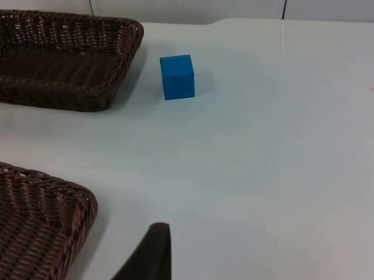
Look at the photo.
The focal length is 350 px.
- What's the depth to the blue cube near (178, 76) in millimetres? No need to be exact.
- 548 millimetres.
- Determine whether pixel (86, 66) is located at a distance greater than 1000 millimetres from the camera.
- No.
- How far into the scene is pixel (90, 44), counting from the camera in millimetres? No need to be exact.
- 640 millimetres.
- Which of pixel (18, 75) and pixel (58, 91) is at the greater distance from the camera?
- Pixel (18, 75).
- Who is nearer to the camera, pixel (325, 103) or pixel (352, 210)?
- Pixel (352, 210).
